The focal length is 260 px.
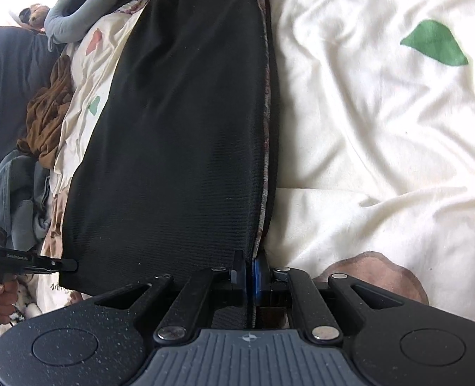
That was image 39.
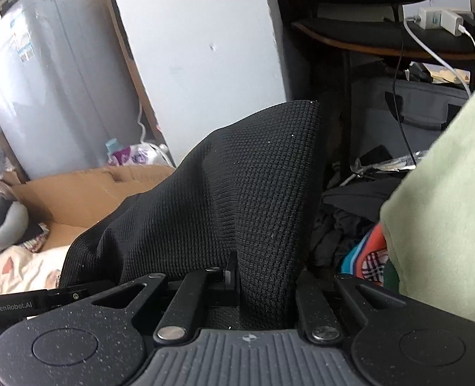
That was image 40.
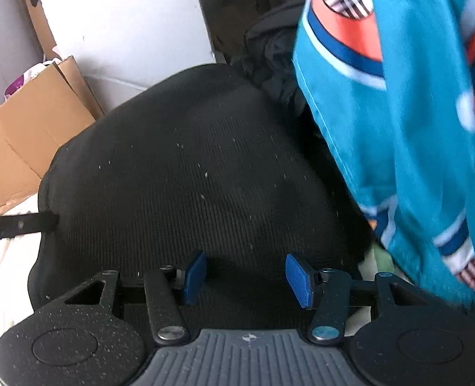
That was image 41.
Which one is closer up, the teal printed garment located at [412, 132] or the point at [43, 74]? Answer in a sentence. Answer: It looks like the teal printed garment located at [412, 132] is nearer.
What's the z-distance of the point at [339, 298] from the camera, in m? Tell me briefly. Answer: 0.070 m or so.
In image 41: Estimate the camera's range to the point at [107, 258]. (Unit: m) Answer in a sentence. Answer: The camera is 0.164 m from the point at [107, 258].
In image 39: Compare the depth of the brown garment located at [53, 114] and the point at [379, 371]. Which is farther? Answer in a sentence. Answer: The brown garment located at [53, 114] is deeper.
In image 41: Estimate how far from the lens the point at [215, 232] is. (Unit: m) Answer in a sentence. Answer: It's about 0.171 m away.
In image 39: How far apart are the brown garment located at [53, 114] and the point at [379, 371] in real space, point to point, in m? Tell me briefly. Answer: Straight line: 0.779 m.
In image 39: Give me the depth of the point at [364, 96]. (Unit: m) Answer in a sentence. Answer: The point at [364, 96] sits about 0.142 m away.
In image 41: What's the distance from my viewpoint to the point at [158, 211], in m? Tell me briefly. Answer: Somewhere near 0.183 m.
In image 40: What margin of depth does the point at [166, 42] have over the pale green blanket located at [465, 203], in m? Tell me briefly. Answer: 0.251 m behind.
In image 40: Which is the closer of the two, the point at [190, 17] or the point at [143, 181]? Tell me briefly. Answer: The point at [190, 17].
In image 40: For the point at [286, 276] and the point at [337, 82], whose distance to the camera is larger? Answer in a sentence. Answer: The point at [337, 82] lies farther out.
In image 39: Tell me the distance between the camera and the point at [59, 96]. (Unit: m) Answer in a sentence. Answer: It's 0.562 m away.
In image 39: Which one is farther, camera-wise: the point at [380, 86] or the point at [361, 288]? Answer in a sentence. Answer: The more distant is the point at [380, 86].
